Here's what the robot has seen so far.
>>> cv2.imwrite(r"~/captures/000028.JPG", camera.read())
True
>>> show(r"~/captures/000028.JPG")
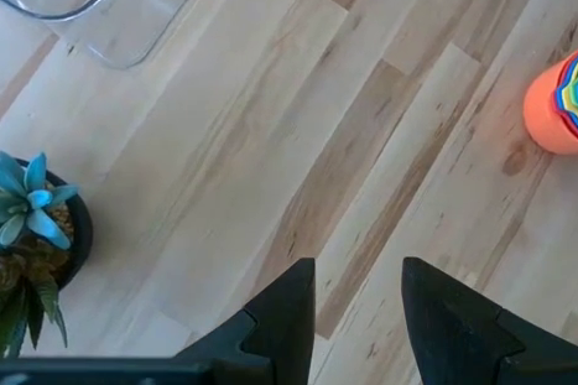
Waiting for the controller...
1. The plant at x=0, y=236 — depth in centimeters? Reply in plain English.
It's 21.2 centimetres away.
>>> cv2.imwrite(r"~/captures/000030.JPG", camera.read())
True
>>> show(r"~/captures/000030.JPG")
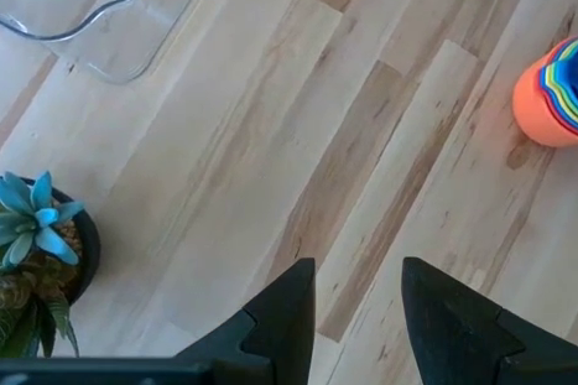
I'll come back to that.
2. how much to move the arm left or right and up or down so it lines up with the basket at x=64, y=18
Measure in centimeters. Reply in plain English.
22.4 centimetres to the left and 9.1 centimetres up in the gripper's frame.
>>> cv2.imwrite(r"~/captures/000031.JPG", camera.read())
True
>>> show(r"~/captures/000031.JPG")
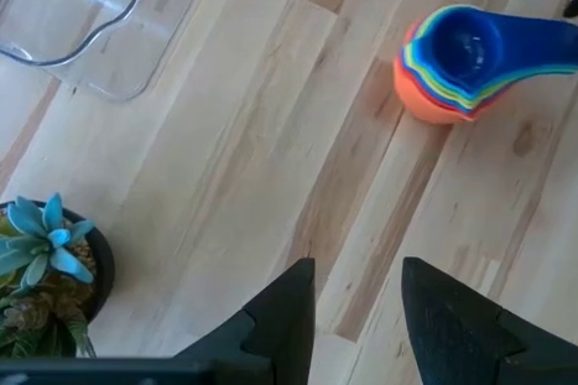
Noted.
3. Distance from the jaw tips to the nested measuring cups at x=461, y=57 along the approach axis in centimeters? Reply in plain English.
19.7 centimetres in the pointing direction.
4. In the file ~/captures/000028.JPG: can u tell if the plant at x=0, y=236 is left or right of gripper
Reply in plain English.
For the plant at x=0, y=236, it's left.
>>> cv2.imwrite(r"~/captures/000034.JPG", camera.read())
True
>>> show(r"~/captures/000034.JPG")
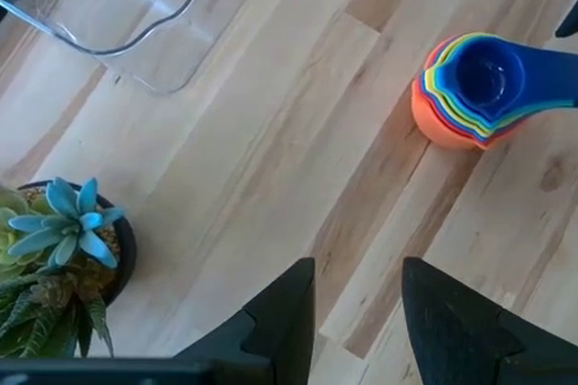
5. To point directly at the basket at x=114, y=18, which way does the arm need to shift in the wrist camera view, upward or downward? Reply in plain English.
Should be up.
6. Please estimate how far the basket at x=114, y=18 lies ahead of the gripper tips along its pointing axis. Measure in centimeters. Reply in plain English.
28.0 centimetres from the fingertips.
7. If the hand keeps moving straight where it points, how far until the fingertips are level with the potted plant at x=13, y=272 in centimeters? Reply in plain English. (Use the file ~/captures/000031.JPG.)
It's 11.5 centimetres.
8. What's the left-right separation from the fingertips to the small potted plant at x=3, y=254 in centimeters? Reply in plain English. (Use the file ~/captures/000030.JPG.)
Looks like 20.1 centimetres to the left.
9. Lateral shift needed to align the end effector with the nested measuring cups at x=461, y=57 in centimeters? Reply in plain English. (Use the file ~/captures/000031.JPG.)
8.2 centimetres to the right, more or less.
